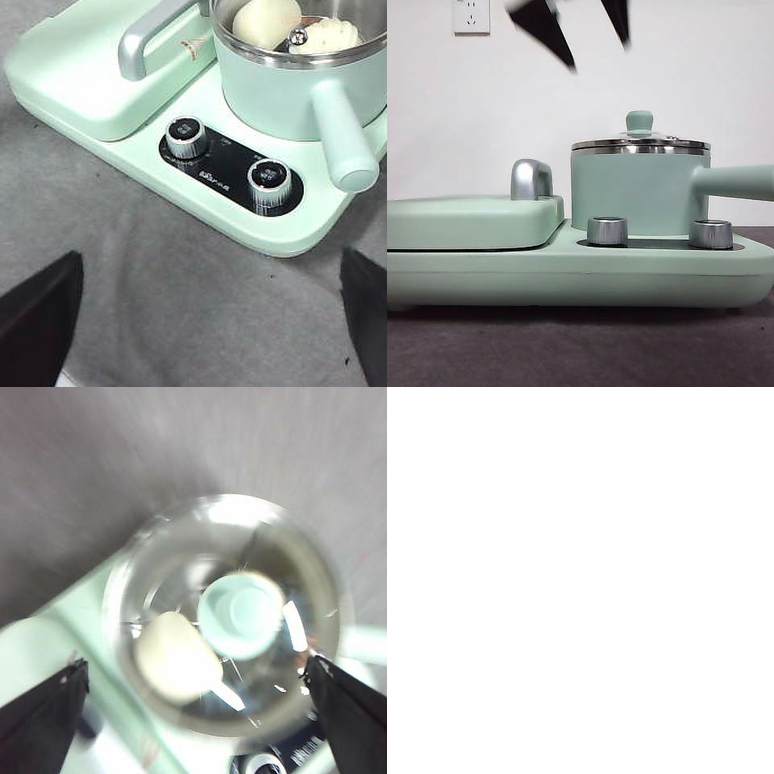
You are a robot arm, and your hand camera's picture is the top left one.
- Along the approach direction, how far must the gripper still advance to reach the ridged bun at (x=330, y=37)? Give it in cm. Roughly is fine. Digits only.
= 28
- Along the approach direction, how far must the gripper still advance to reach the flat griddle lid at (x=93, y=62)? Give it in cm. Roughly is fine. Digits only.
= 36
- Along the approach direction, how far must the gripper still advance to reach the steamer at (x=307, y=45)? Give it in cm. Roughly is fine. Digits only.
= 28
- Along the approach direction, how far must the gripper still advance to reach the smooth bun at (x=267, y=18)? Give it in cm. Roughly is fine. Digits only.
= 32
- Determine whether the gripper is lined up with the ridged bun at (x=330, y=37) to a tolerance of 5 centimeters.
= nope
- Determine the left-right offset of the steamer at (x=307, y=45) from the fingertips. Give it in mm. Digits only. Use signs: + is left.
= -74
